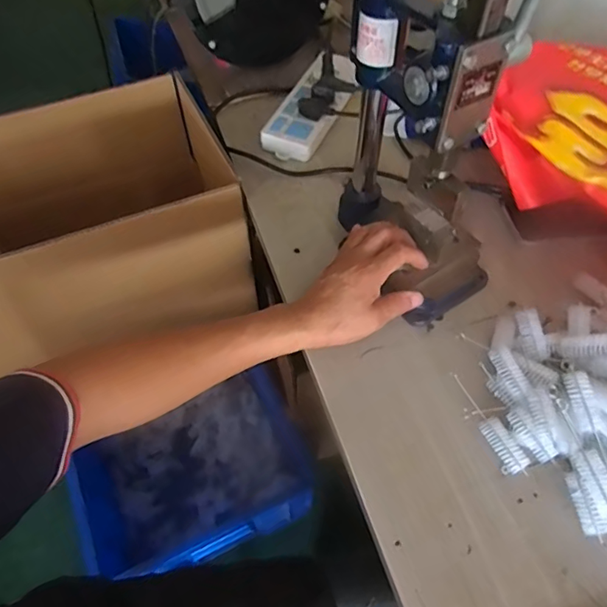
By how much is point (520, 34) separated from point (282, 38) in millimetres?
557

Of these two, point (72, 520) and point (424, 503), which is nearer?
point (424, 503)

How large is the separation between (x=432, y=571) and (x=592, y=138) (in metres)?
0.488

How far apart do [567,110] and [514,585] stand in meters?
0.506

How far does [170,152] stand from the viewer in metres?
0.899

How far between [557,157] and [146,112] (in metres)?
0.643

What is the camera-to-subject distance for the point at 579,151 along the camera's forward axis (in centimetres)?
53.7

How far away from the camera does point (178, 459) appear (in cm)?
111.2

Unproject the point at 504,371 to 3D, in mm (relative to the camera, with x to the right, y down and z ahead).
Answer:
(196, 66, 474)

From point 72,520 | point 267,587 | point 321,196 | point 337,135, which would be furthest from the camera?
point 72,520

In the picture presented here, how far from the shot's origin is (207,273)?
737mm

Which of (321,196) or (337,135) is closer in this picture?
(321,196)

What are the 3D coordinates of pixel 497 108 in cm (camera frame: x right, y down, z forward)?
(22.7, -22.9, 57.8)

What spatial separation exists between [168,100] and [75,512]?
2.916 ft

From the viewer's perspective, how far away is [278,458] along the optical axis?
42.63 inches

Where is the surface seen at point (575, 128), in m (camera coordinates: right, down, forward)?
(0.308, -0.198, 0.559)

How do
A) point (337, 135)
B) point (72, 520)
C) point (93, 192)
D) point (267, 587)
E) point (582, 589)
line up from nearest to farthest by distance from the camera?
point (582, 589) < point (267, 587) < point (337, 135) < point (93, 192) < point (72, 520)

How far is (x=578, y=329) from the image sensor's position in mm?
475

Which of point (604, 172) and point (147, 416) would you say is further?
point (604, 172)

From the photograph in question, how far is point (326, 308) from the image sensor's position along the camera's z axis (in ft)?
1.581

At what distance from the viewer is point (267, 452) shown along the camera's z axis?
1.097 meters

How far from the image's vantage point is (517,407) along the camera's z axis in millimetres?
455

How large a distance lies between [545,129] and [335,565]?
53.8 cm
